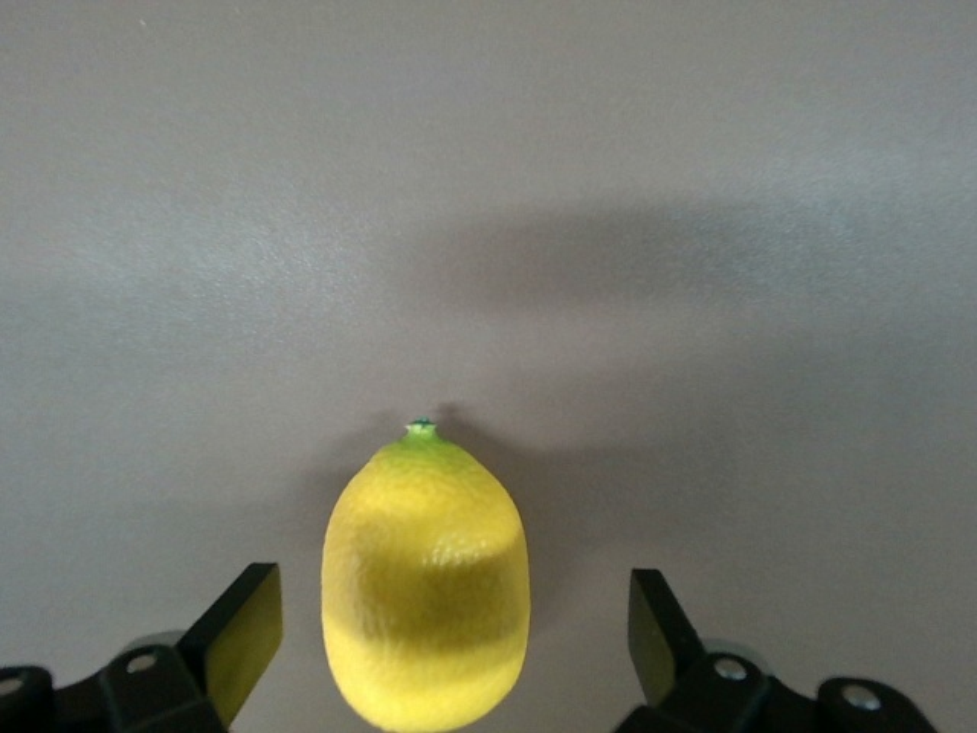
sideways offset the lemon vs gripper 0.7 cm to the left
In the wrist camera's image, what's the vertical gap between the lemon and the gripper's pointing direction? 1.4 cm up
What depth does the camera see the lemon at? ~15.4 cm
